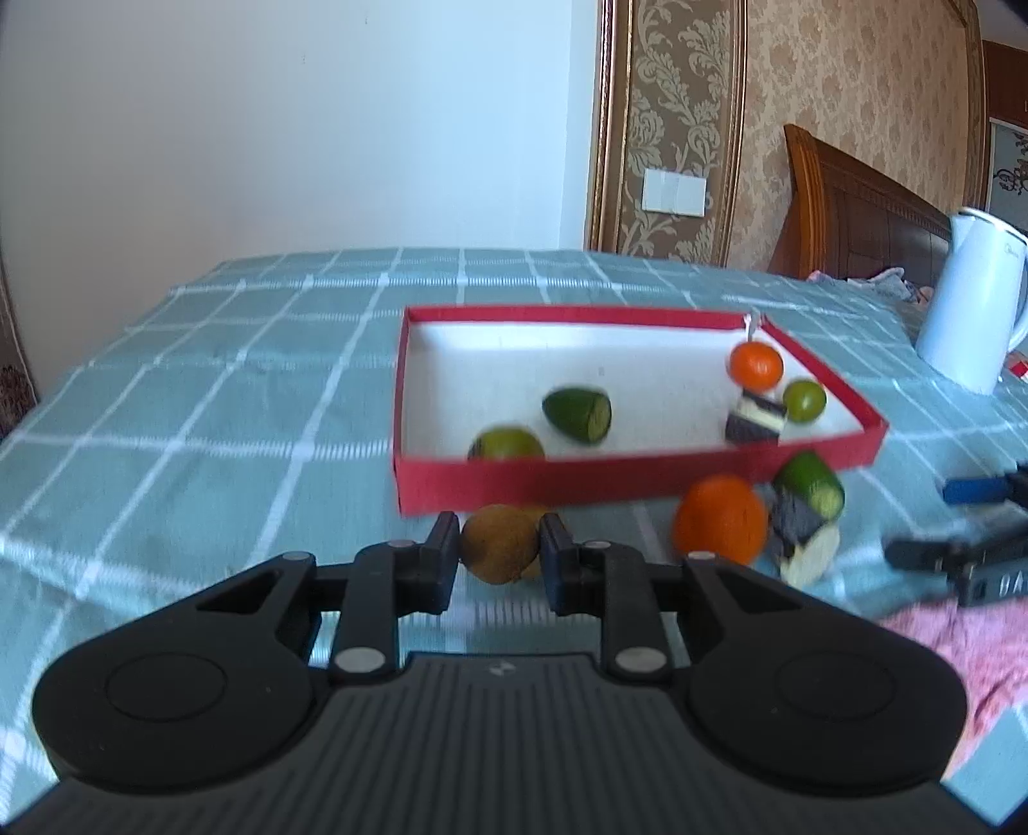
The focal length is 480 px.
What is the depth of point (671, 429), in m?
0.284
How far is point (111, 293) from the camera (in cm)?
67.4
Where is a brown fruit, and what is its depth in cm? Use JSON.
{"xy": [501, 534], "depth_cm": 13.5}
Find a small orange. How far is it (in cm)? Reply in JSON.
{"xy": [723, 517], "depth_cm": 17.0}
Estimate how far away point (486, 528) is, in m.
0.136
